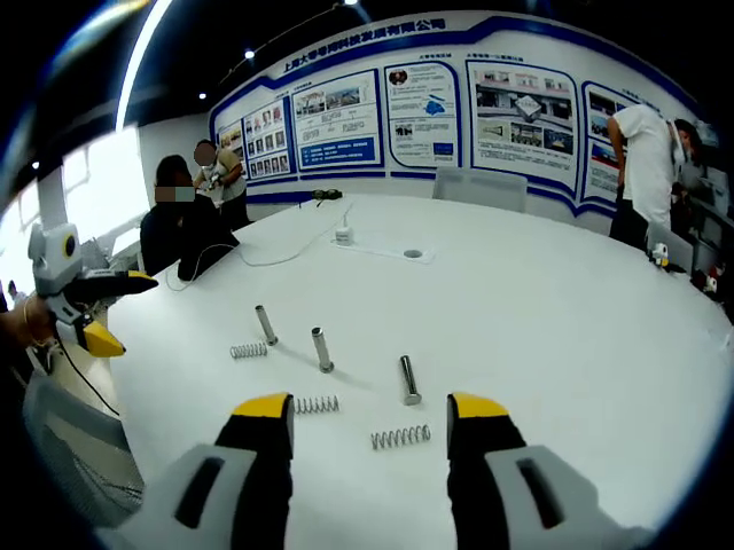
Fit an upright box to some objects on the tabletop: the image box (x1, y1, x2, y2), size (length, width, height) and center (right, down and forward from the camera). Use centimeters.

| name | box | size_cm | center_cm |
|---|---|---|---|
| metal pin | [400, 355, 422, 406] | [5.5, 1.4, 1.6] | [4.3, 10.8, 22.7] |
| metal pin | [312, 327, 334, 374] | [1.2, 1.2, 5.7] | [-4.7, 8.1, 24.5] |

